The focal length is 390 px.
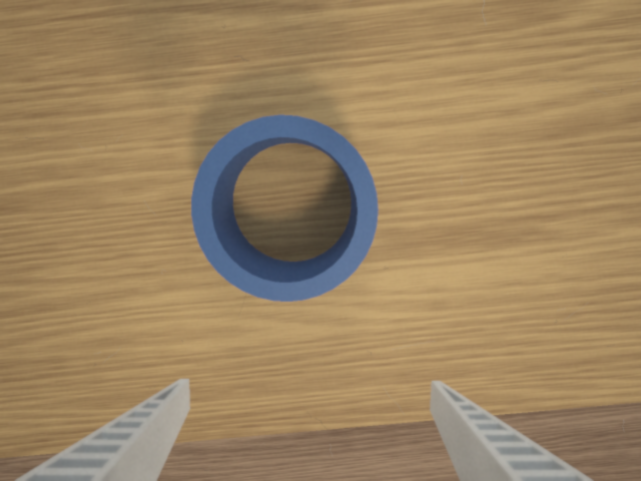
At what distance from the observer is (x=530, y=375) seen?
0.883 feet

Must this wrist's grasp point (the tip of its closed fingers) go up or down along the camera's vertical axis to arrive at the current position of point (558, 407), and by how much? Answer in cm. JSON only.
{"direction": "down", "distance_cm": 7.3}

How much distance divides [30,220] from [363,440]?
10.68 inches

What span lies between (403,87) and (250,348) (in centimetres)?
19.6

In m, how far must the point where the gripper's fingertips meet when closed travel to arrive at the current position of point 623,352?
0.262

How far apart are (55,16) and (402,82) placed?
0.210 m

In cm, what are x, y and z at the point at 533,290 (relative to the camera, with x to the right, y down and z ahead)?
(14.1, 3.3, 25.8)

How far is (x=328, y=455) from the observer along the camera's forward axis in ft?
0.928

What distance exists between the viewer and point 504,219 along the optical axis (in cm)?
25.0

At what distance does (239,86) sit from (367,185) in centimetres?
10.5

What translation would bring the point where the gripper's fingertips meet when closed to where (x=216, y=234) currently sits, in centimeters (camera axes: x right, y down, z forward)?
(-5.2, -4.7, 9.3)

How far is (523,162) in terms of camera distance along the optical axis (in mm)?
243

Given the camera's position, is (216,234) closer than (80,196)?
Yes

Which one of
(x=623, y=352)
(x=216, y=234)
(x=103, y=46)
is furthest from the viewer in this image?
(x=623, y=352)

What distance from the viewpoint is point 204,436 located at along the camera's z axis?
11.05 inches

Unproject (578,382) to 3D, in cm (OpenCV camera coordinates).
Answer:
(17.9, 9.9, 27.0)

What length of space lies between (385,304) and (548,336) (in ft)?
0.373

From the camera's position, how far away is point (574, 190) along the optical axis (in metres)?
0.246

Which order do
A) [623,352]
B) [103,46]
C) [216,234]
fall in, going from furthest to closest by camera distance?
[623,352] > [103,46] > [216,234]

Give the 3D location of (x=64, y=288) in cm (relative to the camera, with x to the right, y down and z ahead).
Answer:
(-17.2, 3.2, 26.1)

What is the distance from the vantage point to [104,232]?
25.4 centimetres

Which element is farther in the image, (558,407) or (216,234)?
(558,407)

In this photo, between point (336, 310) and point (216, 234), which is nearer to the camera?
point (216, 234)

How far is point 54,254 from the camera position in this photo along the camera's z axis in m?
0.257

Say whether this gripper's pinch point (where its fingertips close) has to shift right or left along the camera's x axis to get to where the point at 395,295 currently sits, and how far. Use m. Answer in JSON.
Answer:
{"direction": "right", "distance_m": 0.053}

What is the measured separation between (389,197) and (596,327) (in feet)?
0.548

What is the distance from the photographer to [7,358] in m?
0.271
